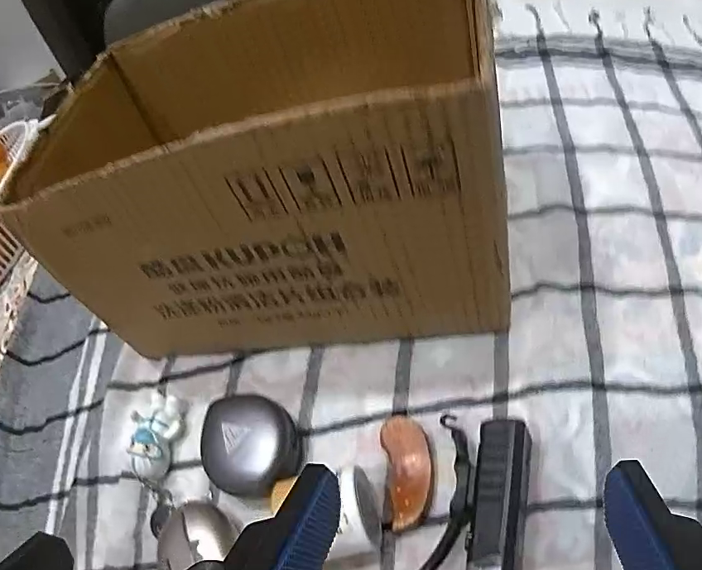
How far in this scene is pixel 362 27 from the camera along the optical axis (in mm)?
262

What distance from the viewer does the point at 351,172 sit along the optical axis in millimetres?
166

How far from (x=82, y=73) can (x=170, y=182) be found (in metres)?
1.763

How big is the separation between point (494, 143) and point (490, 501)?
137 mm

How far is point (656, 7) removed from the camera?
1.340ft

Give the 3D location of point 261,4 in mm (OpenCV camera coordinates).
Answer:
(-58, -157, 255)

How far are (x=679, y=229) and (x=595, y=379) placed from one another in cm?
11.5

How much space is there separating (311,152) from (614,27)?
0.404m

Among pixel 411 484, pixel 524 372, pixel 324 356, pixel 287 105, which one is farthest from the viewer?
pixel 287 105

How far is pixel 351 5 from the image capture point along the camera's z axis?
0.823 ft

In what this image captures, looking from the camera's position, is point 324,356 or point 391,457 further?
point 324,356

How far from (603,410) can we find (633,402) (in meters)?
0.016

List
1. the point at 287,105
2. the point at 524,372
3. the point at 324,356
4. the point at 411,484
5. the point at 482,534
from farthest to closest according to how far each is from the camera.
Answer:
the point at 287,105, the point at 324,356, the point at 524,372, the point at 411,484, the point at 482,534

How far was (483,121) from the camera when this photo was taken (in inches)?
5.72

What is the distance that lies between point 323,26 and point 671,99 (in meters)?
0.266

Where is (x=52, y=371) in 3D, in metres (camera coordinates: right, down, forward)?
(-0.241, 0.059, 0.350)

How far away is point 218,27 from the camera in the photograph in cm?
26.8

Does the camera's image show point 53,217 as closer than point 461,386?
Yes

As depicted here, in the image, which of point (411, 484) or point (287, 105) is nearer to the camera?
point (411, 484)

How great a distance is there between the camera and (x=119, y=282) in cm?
23.7

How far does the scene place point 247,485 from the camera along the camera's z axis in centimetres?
22.9

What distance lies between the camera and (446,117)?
144 millimetres

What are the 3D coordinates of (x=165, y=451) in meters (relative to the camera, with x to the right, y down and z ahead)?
(-0.109, 0.089, 0.266)
